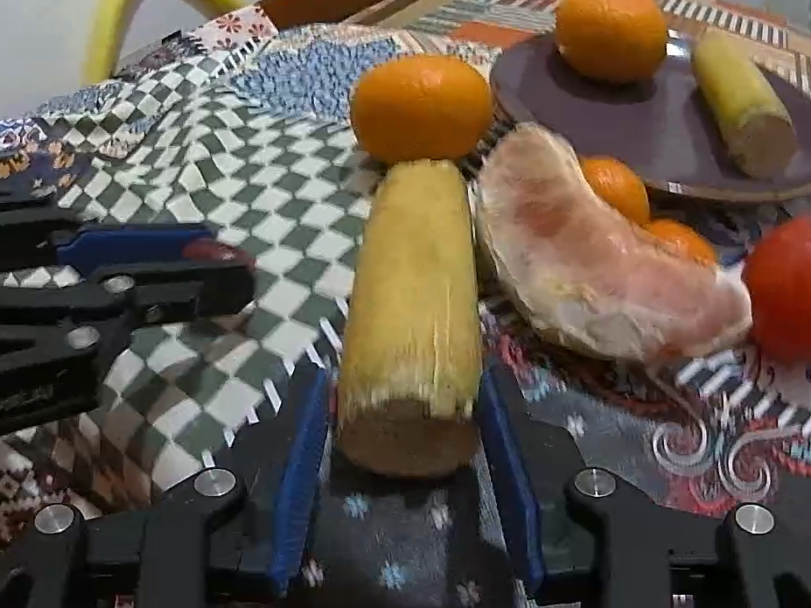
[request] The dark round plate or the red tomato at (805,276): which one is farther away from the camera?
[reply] The dark round plate.
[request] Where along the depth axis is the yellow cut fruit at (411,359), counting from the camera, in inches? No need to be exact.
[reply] 5 inches.
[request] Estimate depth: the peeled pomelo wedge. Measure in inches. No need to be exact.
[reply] 6 inches.
